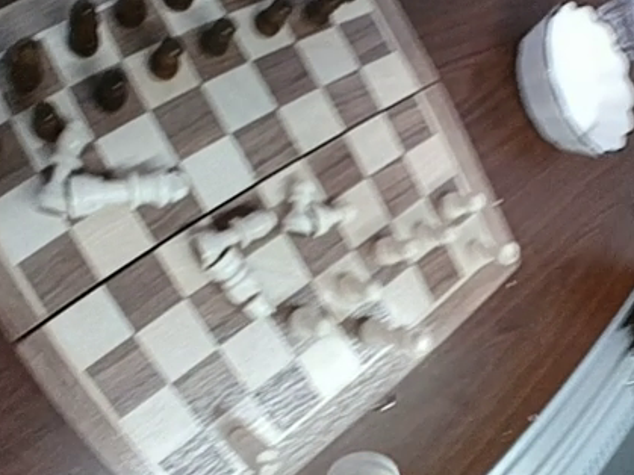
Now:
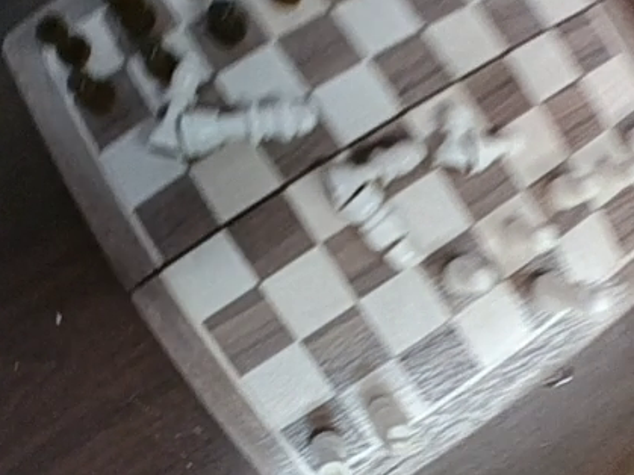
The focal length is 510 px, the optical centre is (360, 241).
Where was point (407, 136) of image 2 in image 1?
[261, 205]
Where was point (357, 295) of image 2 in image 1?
[218, 341]
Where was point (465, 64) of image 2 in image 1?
[311, 141]
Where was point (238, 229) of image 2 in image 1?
[115, 284]
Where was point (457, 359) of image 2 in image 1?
[301, 392]
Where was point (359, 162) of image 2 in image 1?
[221, 228]
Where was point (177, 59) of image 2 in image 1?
[64, 123]
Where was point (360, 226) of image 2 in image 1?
[223, 283]
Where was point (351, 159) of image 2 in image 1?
[214, 224]
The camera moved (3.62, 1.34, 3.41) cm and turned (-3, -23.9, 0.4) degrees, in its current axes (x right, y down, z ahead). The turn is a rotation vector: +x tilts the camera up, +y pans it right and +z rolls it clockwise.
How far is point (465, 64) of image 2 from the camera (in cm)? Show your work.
In image 1: (311, 141)
Lens distortion: too large to triangulate
Estimated depth ≈ 22.2 cm
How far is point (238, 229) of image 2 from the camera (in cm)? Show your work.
In image 1: (115, 284)
Lens distortion: too large to triangulate
Estimated depth ≈ 21.1 cm
